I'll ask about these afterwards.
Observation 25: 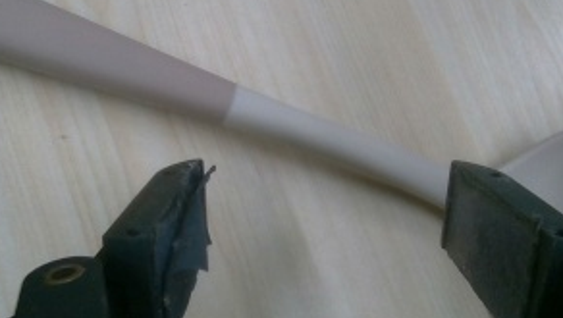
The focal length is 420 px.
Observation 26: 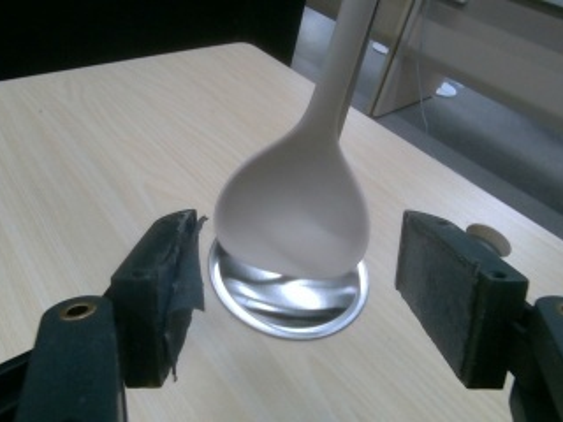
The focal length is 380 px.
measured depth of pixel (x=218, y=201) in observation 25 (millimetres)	147
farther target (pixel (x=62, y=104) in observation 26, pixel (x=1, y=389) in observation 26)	pixel (x=62, y=104) in observation 26
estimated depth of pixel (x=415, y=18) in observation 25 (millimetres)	187
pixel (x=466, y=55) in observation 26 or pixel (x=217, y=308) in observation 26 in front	pixel (x=217, y=308) in observation 26
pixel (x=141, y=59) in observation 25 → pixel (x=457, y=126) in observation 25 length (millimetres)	132
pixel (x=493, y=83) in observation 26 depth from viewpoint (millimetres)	1497
